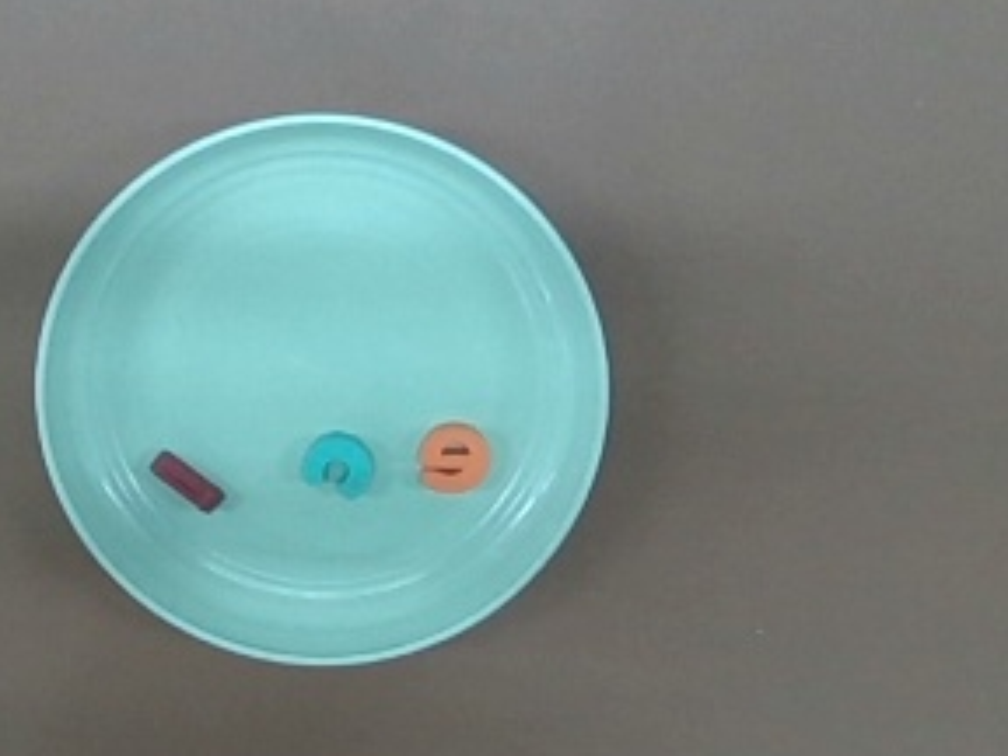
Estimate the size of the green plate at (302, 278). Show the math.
Actual size ≈ 19.6 cm
Edge pixels: (36, 390), (607, 390)
Apparent size = 607 − 36 = 571 px
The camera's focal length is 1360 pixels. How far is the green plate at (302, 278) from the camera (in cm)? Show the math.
Depth = focal length × actual size / apparent size = 1360 × 19.6 / 571 = 46.7 cm
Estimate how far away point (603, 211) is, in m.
0.476
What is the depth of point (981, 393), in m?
0.493
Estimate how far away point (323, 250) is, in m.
0.474
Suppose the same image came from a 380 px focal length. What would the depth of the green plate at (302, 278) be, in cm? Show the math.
Depth = focal length × actual size / apparent size = 380 × 19.6 / 571 = 13.0 cm
